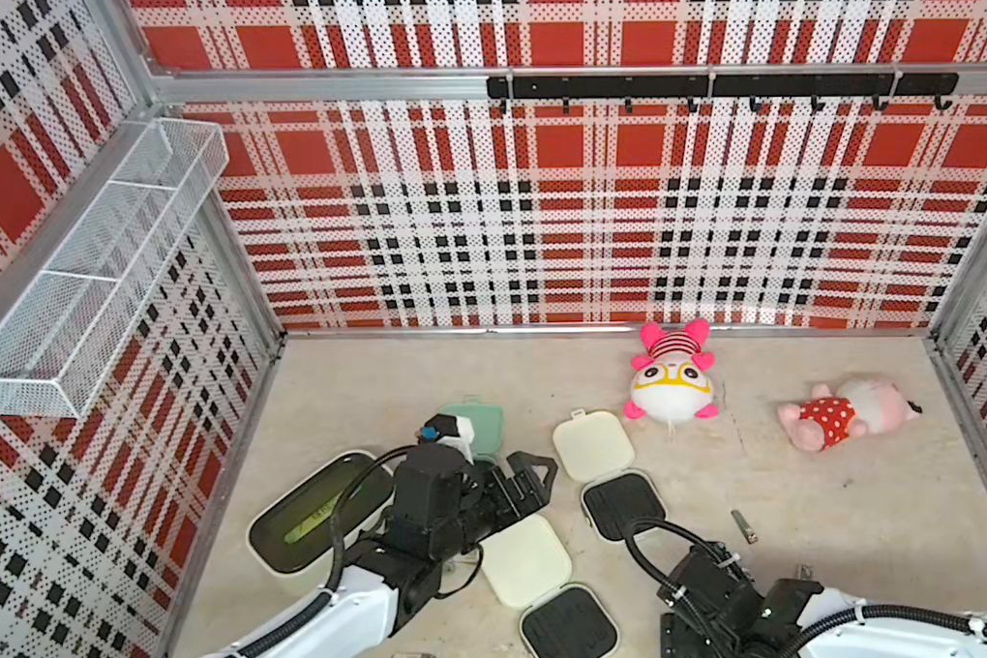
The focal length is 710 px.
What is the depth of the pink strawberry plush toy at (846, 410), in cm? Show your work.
Edge pixels: (788, 429), (903, 391)
True span: about 18.8 cm
Span in the image = sqrt((903 - 788)^2 + (429 - 391)^2) = 121 px
Distance from the camera = focal length * true span / span in the image = 710 * 18.8 / 121 = 110.3 cm
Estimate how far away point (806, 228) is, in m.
1.13
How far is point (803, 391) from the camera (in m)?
1.13
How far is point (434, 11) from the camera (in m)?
0.86
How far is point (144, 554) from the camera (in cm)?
92.5
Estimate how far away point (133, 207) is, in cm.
85.2
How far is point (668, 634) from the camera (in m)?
0.80
